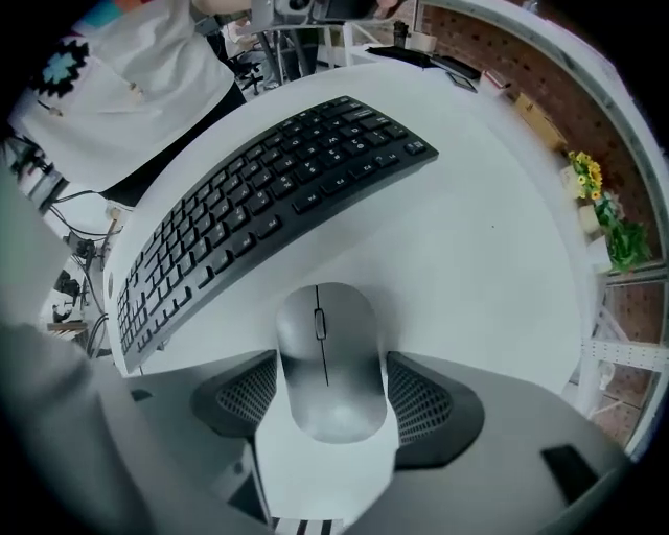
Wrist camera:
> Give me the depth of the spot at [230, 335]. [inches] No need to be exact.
About 5 in.
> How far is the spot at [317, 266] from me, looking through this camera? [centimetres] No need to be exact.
About 14 cm.
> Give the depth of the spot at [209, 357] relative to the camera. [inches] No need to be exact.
About 5 in.
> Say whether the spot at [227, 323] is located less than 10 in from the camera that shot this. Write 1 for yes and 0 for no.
1
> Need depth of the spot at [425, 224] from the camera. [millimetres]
About 137 mm.
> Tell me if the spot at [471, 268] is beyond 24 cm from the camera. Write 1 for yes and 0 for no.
0
